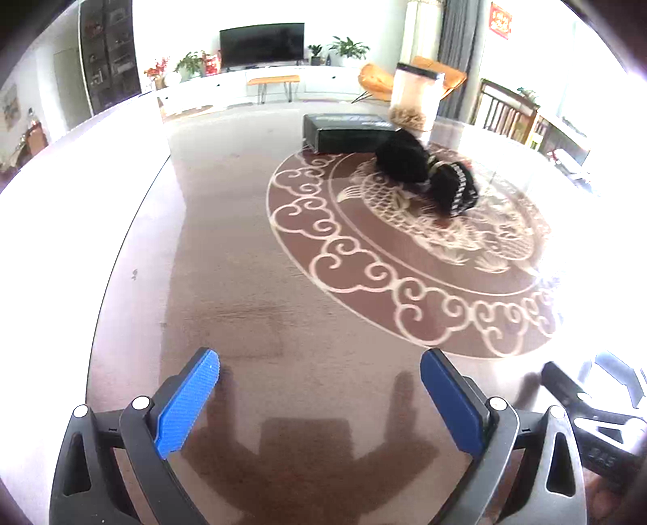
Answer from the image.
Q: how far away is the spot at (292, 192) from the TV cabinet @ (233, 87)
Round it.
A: roughly 270 centimetres
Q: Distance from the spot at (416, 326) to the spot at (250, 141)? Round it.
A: roughly 30 centimetres
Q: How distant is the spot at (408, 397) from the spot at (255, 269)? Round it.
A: roughly 12 centimetres
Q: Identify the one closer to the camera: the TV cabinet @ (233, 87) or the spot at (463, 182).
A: the spot at (463, 182)
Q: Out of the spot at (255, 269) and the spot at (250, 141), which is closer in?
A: the spot at (255, 269)
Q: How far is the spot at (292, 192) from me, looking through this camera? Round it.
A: roughly 22 centimetres
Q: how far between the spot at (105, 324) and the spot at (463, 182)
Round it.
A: roughly 32 centimetres
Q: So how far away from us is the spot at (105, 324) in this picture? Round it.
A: roughly 13 centimetres
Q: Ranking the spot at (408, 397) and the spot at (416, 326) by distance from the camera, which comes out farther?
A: the spot at (416, 326)
